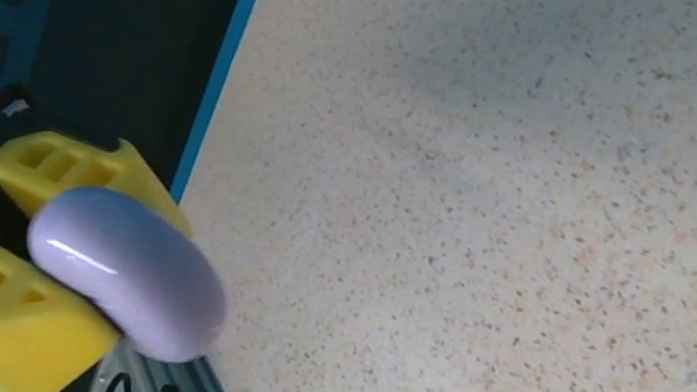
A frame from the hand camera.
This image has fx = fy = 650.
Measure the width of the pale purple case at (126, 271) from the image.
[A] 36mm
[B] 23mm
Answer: [B]
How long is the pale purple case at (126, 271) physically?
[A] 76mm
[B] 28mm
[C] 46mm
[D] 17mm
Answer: [C]
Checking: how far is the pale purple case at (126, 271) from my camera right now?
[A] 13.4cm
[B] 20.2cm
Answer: [A]
